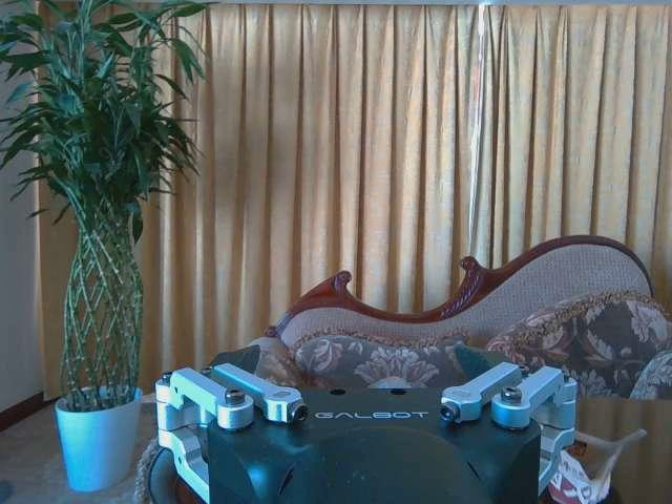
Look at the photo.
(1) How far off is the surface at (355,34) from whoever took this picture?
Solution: 2324 millimeters from the camera.
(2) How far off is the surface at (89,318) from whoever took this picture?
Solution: 1725 millimeters from the camera.
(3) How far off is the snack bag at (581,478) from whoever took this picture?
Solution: 374 millimeters from the camera.
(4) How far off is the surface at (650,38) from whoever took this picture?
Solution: 2302 millimeters from the camera.
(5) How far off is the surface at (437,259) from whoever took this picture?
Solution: 2354 millimeters from the camera.
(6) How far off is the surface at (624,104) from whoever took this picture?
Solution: 2315 millimeters from the camera.
